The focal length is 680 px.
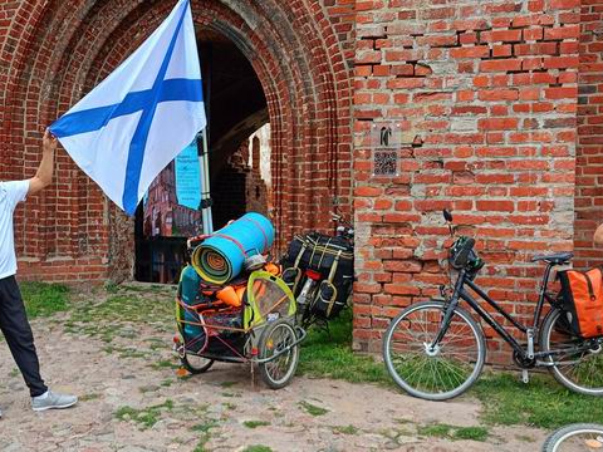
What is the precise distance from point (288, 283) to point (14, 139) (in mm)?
5001

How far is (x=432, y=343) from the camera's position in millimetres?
4760

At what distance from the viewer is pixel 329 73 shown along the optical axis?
764 centimetres

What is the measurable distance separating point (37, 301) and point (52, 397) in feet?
12.6

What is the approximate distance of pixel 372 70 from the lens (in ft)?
17.7

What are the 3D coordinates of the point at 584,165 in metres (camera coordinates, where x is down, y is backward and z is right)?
(-0.55, -6.44, 2.55)

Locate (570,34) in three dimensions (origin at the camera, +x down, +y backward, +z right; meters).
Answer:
(-1.37, -5.07, 1.91)

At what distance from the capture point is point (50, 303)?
7816 millimetres

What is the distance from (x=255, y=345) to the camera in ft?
14.9

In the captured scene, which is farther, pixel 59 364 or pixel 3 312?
pixel 59 364

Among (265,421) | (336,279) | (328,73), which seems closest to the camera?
(265,421)

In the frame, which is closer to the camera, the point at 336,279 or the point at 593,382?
the point at 593,382

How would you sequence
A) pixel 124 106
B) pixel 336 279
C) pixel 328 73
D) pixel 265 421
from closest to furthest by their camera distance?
pixel 265 421 < pixel 124 106 < pixel 336 279 < pixel 328 73

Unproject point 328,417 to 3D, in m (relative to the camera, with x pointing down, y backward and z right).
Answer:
(1.18, -4.22, 0.16)

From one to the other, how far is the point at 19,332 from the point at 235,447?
63.3 inches

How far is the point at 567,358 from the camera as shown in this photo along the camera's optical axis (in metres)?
4.93

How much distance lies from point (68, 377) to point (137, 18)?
547 centimetres

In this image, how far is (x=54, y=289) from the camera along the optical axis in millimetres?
8440

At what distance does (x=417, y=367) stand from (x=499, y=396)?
1.82ft

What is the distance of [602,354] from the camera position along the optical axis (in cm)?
492

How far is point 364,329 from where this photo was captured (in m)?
5.49

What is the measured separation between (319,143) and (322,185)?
0.48 meters

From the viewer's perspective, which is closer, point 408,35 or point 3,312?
point 3,312
